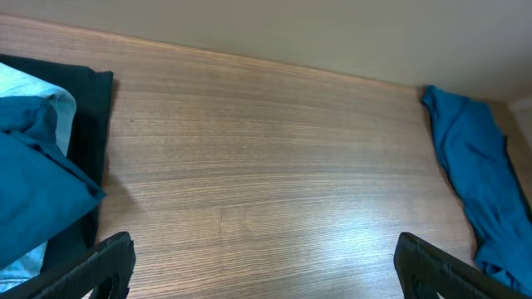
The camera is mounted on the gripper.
**Question:** Align with the black garment at (87, 84): left or right? Tell me briefly.
**Answer:** Easy: left.

**Question:** Report the distance the black garment at (87, 84) lies ahead of the fingertips along the gripper's heading. Answer in cm. Tell me briefly.
**Answer:** 29.0 cm forward.

